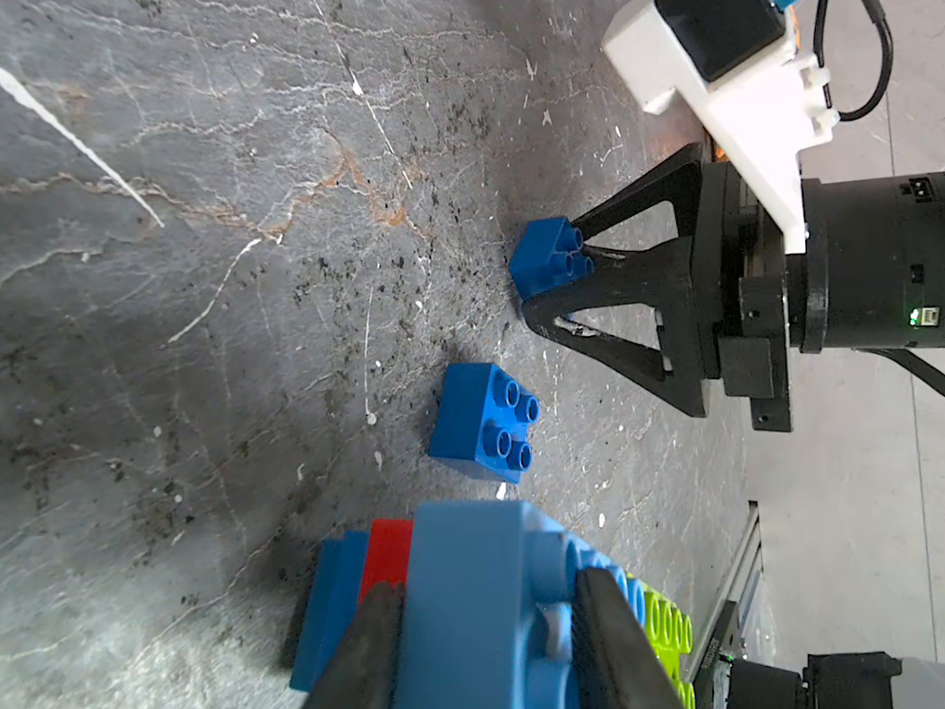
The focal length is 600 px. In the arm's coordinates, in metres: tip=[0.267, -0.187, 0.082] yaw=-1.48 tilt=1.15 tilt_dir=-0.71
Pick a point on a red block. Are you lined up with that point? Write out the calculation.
Red block: at (390, 532)
Going straight down, the gripper lands at: (486, 616)
Gap right in the picture ≈ 0.016 m (measured parallel to the ground, though from here the point appears left of the landing spot)
Gap up in the picture ≈ 0.007 m
Picture right, in the arm's axes = (cos(yaw), sin(yaw)) = (cos(-1.48), sin(-1.48)) = (0.091, -0.996)
Picture up, in the arm's axes = (-sin(yaw), cos(yaw)) = (0.996, 0.091)
Move = gap right × picture right + gap up × picture up = 0.016 × (0.091, -0.996) + 0.007 × (0.996, 0.091) = (0.008, -0.015) m
Goal = tip + move = (0.267, -0.187) + (0.008, -0.015) = (0.275, -0.202) m
Length of the move = √(0.008² + (-0.015)²) = 0.017 m
Lined up (within 0.02 m)? 0.017 < 0.02, so yes
